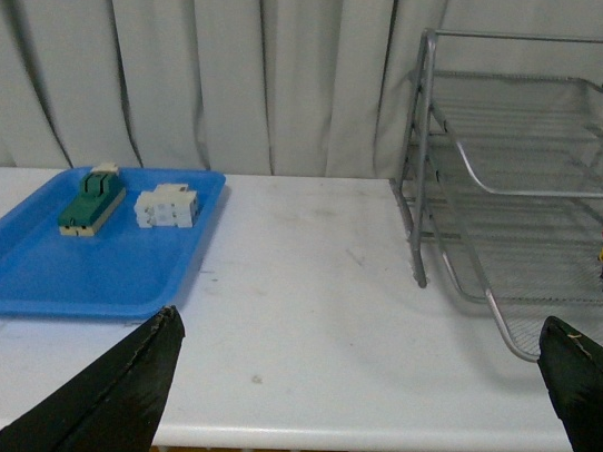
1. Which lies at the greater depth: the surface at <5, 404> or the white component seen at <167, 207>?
the white component seen at <167, 207>
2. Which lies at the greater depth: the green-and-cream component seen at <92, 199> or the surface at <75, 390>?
the green-and-cream component seen at <92, 199>
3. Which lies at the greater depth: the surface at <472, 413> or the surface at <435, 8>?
the surface at <435, 8>
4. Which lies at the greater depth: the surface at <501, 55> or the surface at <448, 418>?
the surface at <501, 55>
